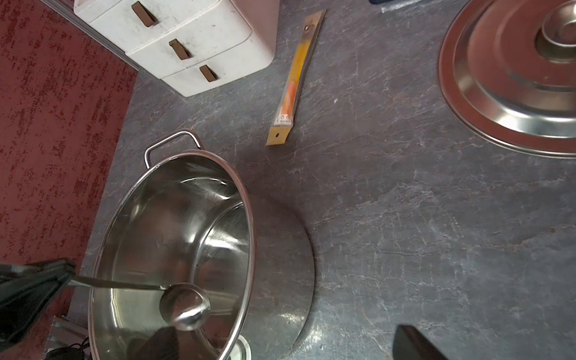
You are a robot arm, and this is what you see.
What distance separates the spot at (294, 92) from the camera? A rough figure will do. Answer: 50 centimeters or so.
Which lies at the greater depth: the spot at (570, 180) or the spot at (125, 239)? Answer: The more distant is the spot at (125, 239).
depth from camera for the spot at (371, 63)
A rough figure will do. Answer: 45 centimeters from the camera.
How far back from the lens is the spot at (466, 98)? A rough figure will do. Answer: Roughly 36 centimeters from the viewpoint.
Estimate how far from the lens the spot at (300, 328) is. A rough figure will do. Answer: I'd say 37 centimeters.
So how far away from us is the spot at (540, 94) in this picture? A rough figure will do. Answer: About 32 centimeters.
